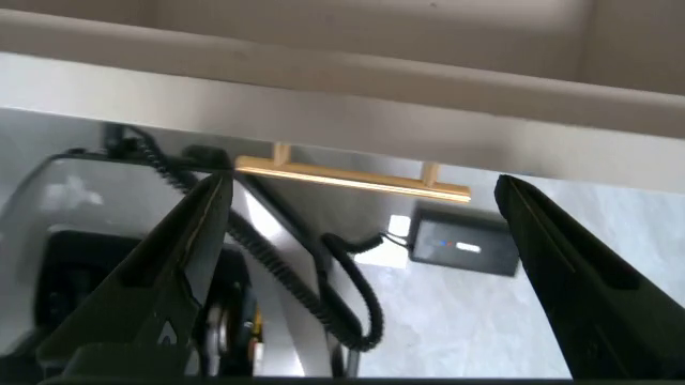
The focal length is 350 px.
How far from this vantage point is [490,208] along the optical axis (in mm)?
674

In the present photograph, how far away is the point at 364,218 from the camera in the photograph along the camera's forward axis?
69.6 centimetres

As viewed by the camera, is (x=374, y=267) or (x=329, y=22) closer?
(x=329, y=22)

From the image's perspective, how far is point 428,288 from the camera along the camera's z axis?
28.25 inches

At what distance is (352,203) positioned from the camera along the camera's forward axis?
691mm

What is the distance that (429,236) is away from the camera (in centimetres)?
67.1

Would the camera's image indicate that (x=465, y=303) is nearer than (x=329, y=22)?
No

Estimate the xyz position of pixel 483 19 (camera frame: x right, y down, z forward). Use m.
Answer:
(0.112, -0.133, 0.273)

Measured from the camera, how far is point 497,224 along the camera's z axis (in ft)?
2.196

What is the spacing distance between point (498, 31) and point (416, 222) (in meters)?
0.442

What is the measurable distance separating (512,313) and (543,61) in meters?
0.603

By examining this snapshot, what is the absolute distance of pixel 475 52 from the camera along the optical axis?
0.903ft

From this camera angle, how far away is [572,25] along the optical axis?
27.1 cm

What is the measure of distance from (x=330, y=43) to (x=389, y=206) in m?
0.448

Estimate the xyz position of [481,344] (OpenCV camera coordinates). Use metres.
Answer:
(0.300, 0.330, 0.738)

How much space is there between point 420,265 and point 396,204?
0.451 ft

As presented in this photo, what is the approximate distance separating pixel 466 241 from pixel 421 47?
1.576 feet

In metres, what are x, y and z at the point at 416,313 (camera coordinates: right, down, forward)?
(0.161, 0.260, 0.728)

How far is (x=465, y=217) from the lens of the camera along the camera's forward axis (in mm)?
674

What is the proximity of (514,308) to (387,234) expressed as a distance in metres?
0.306
